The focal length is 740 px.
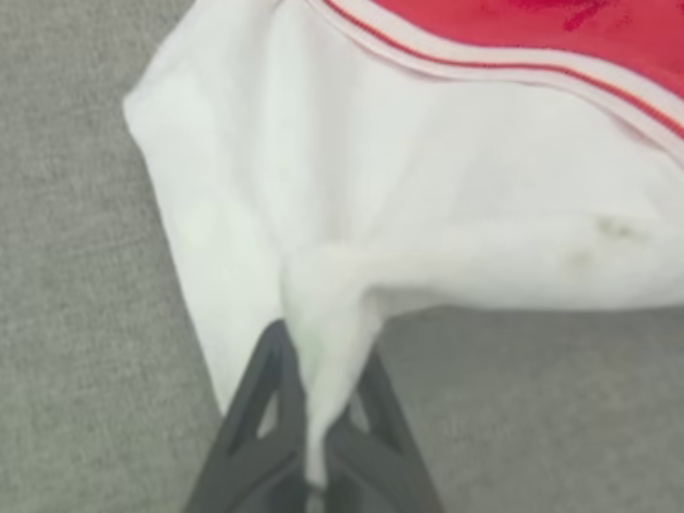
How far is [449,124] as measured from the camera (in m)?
0.169

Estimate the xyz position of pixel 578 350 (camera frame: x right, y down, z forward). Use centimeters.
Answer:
(5.0, 2.0, 15.5)

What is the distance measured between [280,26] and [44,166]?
0.217 feet

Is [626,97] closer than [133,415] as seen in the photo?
No

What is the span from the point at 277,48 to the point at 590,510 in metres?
0.123

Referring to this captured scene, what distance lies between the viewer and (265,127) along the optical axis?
0.162 meters

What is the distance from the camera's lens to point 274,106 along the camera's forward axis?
6.52 inches

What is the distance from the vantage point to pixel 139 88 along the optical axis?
16.9 centimetres

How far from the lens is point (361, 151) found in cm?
16.3

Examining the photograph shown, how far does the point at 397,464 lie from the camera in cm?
7.4

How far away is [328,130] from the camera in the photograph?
0.533 feet

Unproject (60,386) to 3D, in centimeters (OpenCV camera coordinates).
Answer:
(-5.5, 2.5, 14.2)

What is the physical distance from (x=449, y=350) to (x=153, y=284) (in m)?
0.064

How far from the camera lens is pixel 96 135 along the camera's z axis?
17.6 cm

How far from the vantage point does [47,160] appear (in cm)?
17.0

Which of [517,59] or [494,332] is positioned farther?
[517,59]

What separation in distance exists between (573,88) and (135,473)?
0.129m

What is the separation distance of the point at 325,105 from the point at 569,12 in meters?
0.086

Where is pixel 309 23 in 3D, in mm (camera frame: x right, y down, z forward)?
(-9, -59, 186)

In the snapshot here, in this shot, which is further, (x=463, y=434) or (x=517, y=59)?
(x=517, y=59)

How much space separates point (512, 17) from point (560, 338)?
0.096 m
